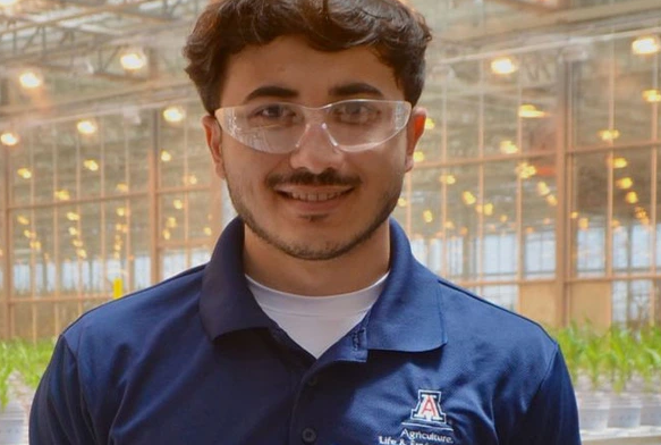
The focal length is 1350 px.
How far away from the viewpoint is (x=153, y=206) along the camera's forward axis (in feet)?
61.7

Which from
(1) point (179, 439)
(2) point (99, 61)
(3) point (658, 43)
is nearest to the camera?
(1) point (179, 439)

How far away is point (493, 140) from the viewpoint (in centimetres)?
1562

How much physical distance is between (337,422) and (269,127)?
0.25 meters

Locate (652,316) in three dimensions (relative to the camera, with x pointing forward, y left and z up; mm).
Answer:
(14644, -3446, -1004)

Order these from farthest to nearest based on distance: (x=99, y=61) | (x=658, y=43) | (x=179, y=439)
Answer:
1. (x=99, y=61)
2. (x=658, y=43)
3. (x=179, y=439)

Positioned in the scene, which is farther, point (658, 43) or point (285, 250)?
point (658, 43)

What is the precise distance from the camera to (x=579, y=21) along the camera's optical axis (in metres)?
15.0

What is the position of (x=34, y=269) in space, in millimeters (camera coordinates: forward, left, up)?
(20253, 4500, -715)

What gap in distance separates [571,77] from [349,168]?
14.6 meters

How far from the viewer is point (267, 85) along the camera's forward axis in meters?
1.10

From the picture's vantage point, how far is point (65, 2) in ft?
52.1

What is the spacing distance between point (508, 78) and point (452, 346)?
14593mm

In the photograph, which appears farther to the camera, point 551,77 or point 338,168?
point 551,77

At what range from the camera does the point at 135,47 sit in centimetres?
1762

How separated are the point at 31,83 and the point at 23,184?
2.56m

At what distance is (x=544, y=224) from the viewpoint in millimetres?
15369

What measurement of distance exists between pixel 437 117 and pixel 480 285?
2.01 metres

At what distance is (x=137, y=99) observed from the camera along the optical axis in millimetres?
18550

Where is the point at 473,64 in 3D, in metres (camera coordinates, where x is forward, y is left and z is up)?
(15.48, -1.62, 1.80)

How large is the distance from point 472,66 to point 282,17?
1458 cm

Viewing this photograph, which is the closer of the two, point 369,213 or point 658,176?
point 369,213

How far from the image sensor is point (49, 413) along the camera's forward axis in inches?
44.8
